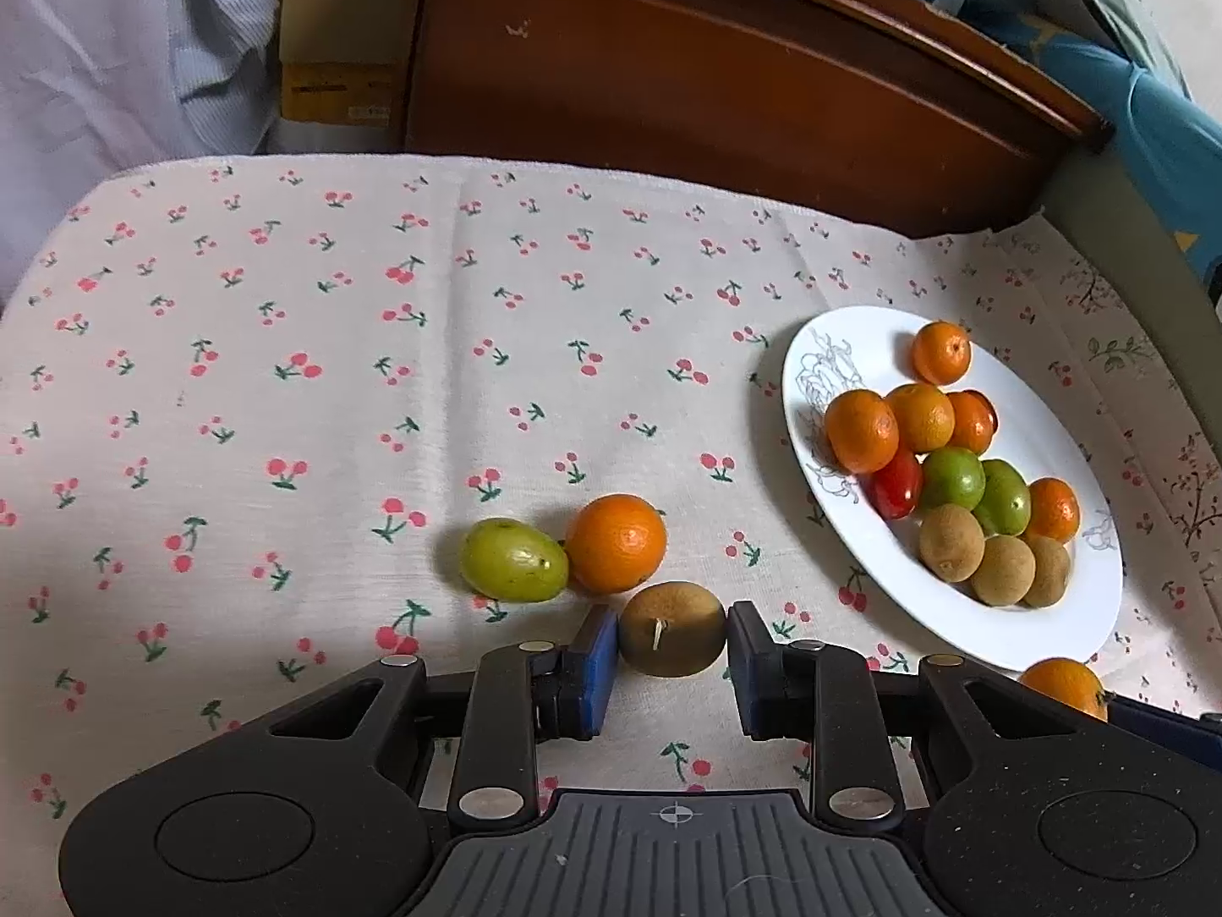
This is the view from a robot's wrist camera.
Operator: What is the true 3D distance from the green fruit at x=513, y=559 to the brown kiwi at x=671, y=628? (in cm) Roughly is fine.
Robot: approximately 5 cm
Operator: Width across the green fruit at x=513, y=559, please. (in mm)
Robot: approximately 32 mm
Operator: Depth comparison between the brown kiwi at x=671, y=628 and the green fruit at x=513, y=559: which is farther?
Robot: the green fruit
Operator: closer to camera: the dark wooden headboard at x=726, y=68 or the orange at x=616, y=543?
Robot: the orange
